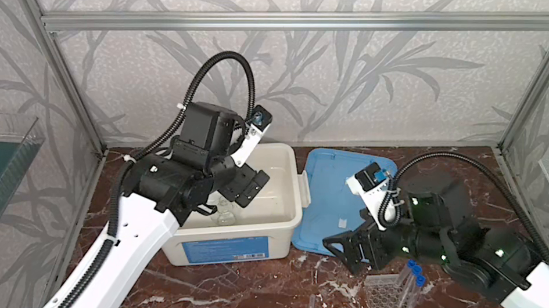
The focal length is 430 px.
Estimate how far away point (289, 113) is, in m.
1.21
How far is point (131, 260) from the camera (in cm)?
46.1
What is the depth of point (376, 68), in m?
1.10
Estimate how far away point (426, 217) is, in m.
0.54
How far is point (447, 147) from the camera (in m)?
1.24
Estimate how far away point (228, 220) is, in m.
1.04
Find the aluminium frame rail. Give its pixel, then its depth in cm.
(51, 22), 95.5 cm
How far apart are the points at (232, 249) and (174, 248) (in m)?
0.12
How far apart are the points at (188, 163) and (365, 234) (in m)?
0.26
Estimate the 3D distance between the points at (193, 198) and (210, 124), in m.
0.10
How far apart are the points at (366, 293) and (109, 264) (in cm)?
63.6
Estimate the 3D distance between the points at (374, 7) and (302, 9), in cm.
16.3
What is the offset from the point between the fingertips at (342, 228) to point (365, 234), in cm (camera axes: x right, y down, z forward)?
1.8, -0.3, -10.5
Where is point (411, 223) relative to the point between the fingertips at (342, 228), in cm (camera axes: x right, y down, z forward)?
8.1, -1.9, -11.5
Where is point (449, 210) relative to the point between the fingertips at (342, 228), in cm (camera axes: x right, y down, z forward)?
10.0, -4.3, -20.3
